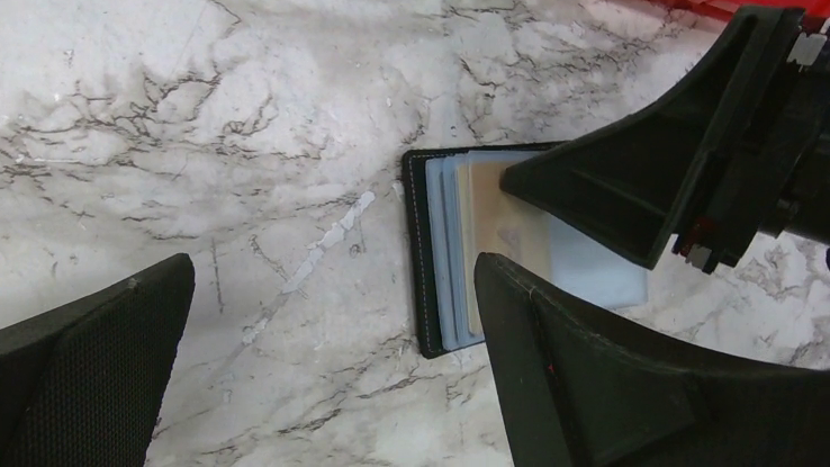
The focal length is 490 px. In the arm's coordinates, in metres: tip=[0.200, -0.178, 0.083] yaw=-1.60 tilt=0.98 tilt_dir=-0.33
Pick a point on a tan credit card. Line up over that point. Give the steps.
Tan credit card: pixel (506, 222)
Spot straight below the gripper: (271, 251)
Gap right in the image ≈ 0.122 m
Gap up in the image ≈ 0.013 m
Image right, in the arm's axes = (cos(yaw), sin(yaw)) = (cos(-1.60), sin(-1.60)) = (-0.029, -1.000)
Image up, in the arm's axes = (-sin(yaw), cos(yaw)) = (1.000, -0.029)
Move = gap right * image right + gap up * image up = 0.122 * (-0.029, -1.000) + 0.013 * (1.000, -0.029) = (0.009, -0.122) m
New position = tip + move = (0.200, -0.178) + (0.009, -0.122) = (0.209, -0.300) m
Distance to move = sqrt(0.009^2 + (-0.122)^2) = 0.122 m
Lined up before moving (within 0.02 m)? 0.122 >= 0.02, so no
